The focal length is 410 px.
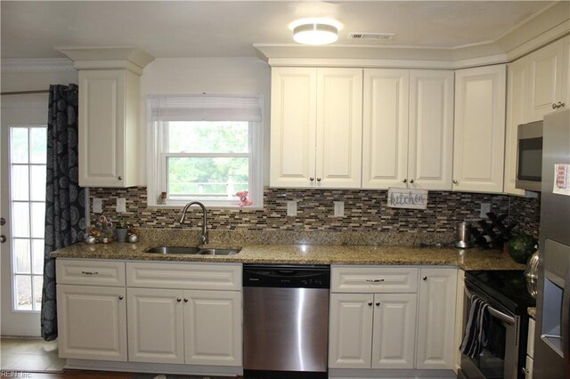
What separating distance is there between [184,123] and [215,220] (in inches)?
32.4

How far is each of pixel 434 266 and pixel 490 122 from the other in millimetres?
1014

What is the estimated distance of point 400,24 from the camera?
2297 millimetres

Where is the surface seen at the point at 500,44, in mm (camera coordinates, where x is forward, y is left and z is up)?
(2525, -1340, 903)

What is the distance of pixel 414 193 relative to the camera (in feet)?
9.52

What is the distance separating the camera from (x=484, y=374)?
2150 millimetres

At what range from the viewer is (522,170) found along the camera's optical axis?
2283 millimetres

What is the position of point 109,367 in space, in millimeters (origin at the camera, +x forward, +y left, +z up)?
(2807, 1213, -1231)

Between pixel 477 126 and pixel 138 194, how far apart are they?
8.33 ft

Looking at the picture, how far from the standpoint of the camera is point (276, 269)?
2.59 m

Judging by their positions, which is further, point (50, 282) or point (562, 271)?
point (50, 282)

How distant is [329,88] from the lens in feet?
9.23

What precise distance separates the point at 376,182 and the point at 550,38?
1.28m

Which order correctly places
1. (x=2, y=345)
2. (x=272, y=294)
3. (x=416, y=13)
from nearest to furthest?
(x=416, y=13) < (x=272, y=294) < (x=2, y=345)

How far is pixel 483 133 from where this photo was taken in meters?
2.70

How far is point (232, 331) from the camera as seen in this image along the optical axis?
265 centimetres

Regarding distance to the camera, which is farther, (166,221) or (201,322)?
(166,221)

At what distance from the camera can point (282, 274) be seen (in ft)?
8.48

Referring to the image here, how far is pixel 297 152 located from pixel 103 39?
4.83ft

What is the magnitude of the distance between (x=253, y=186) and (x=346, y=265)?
103 centimetres

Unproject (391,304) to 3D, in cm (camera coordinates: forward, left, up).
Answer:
(262, -68, -74)

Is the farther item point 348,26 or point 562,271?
point 348,26

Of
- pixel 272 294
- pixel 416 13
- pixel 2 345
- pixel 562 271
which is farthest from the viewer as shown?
pixel 2 345
